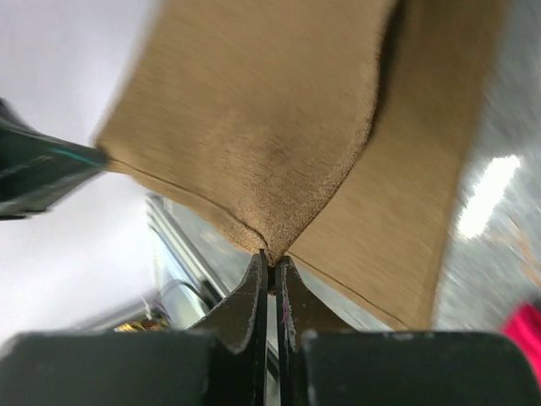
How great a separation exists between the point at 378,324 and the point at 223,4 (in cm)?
27.2

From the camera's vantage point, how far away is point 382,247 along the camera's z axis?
268 millimetres

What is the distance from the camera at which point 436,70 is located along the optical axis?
20.1 centimetres

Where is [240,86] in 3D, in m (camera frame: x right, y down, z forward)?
(-0.020, -0.079, 0.252)

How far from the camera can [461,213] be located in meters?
0.214

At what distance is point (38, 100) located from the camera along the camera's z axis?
50.4cm

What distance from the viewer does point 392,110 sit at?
230 millimetres

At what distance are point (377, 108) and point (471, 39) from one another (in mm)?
66

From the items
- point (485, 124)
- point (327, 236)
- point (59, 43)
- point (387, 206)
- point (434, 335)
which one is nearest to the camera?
point (434, 335)

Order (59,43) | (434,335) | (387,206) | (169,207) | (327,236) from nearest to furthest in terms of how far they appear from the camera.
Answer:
(434,335) < (387,206) < (327,236) < (59,43) < (169,207)

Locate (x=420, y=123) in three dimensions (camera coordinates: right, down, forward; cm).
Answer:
(8.9, -4.7, 21.8)

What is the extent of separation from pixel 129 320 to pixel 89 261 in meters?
0.197

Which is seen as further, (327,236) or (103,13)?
(103,13)

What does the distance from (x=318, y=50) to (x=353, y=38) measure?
23 millimetres

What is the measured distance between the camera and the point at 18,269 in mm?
628

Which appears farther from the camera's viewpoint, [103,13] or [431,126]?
[103,13]

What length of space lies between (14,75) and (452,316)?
55.6cm

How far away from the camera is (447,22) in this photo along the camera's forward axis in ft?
0.627

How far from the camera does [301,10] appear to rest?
0.237 metres

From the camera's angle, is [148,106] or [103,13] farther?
[103,13]

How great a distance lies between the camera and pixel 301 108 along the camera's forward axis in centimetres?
22.7

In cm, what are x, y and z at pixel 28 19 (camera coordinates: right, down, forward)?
(-29.1, -22.1, 45.1)

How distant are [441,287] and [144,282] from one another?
2.391 feet
